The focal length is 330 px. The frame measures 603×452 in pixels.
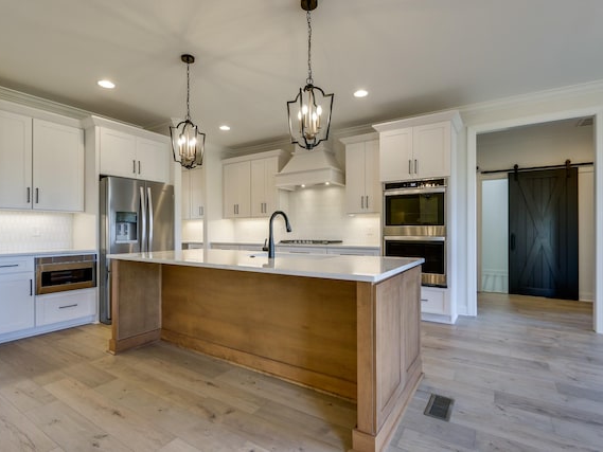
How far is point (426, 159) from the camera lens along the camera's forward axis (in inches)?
163

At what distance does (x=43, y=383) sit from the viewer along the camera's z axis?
233 centimetres

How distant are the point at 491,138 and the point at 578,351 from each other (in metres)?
3.88

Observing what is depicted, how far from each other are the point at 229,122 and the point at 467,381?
14.1ft

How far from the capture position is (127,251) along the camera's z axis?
13.4 feet

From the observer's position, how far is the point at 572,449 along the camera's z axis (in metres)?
1.74

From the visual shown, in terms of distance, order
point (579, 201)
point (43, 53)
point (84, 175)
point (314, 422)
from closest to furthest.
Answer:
point (314, 422)
point (43, 53)
point (84, 175)
point (579, 201)

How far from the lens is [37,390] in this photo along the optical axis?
2.23 m

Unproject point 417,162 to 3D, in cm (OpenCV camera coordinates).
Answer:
(145, -80, 420)

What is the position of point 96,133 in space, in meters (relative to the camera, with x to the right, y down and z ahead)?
(-2.49, -1.12, 3.91)

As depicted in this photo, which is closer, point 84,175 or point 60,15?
point 60,15

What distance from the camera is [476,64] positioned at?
10.6 ft

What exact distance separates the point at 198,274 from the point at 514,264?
5.36 m

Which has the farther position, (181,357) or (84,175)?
(84,175)

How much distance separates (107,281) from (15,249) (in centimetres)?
106

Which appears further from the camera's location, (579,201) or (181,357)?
(579,201)

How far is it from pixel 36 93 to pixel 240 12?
2933 mm

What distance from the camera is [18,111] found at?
341cm

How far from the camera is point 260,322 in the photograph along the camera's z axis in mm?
2581

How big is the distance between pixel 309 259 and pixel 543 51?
2.84 meters

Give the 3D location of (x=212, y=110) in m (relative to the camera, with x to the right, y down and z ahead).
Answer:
(-1.21, -1.56, 4.40)

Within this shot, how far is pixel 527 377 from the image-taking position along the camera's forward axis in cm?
258

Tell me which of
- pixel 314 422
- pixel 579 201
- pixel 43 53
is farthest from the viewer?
pixel 579 201
